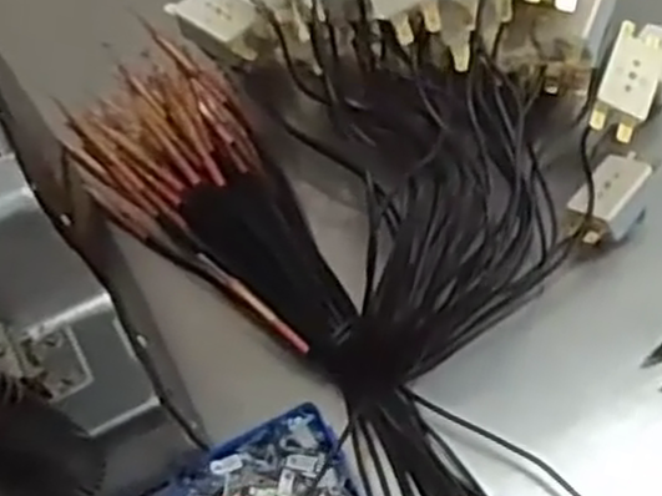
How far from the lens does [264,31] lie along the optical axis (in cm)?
50.3

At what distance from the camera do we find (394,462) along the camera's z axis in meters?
0.427

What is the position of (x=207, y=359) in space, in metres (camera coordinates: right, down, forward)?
(-0.064, 0.062, 0.547)

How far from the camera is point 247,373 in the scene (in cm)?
55.2

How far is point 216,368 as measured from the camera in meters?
0.546

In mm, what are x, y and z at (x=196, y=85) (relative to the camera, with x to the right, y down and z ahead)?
(-61, -77, 498)

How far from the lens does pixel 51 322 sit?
0.399 m

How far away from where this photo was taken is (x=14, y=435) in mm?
344

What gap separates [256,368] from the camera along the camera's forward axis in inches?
21.83

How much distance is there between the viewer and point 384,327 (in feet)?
1.417

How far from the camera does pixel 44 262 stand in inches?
15.02
